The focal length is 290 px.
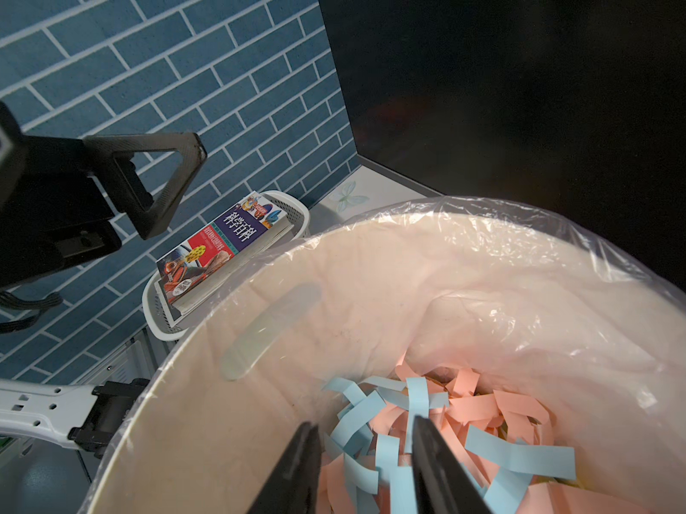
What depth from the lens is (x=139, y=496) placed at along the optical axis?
0.497 ft

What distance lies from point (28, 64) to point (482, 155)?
63.0cm

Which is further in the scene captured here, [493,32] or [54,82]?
[54,82]

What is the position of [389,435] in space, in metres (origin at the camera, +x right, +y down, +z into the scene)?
(0.043, 0.155, 0.262)

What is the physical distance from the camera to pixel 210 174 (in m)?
0.649

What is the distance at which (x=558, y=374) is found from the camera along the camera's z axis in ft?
0.589

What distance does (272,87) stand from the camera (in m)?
0.660

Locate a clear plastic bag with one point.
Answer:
(567, 285)

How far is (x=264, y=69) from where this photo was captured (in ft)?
2.087

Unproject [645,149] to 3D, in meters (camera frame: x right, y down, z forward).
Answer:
(0.187, -0.062, 0.171)

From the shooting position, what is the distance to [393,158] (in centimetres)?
38.2

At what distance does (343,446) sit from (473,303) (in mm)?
177

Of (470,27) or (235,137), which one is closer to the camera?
(470,27)

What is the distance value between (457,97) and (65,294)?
72.4 centimetres

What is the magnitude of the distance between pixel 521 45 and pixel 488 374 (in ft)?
0.797

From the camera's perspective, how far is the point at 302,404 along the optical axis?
26.4cm

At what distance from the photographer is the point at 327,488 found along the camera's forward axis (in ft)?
0.787

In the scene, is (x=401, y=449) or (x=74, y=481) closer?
(x=401, y=449)
